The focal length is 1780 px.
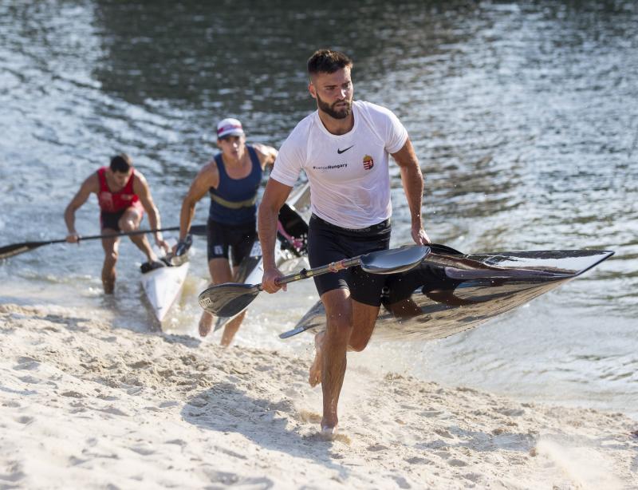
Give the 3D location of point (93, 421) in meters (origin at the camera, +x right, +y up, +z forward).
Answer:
(-1.30, -1.02, 10.23)

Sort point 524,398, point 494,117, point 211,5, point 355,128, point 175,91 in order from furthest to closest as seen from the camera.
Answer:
point 211,5 → point 175,91 → point 494,117 → point 524,398 → point 355,128

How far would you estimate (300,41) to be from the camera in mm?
49969

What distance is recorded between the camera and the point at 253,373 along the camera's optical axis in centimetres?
1401

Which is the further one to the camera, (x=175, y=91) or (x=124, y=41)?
(x=124, y=41)

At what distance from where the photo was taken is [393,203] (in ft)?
84.1

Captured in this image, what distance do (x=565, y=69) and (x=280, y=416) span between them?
30466mm

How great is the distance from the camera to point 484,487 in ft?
32.1

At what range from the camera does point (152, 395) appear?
471 inches

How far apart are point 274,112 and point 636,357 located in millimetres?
21328

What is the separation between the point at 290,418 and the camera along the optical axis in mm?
11852

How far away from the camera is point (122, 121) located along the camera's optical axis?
1426 inches

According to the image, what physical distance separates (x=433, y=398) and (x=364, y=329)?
167 cm

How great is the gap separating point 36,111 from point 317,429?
2814cm

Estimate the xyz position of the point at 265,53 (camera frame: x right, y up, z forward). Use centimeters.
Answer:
(-143, 509, 4728)

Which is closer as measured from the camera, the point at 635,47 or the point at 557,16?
the point at 635,47

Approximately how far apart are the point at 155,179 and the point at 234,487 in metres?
20.6

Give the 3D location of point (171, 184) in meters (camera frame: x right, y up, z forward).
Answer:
(-2.38, 0.97, 28.55)

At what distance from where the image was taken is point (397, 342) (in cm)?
1582

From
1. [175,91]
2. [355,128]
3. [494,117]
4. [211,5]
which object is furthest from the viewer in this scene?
[211,5]

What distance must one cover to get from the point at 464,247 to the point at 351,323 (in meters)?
11.1

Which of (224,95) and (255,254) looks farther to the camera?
(224,95)

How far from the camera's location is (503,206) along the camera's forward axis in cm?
2472
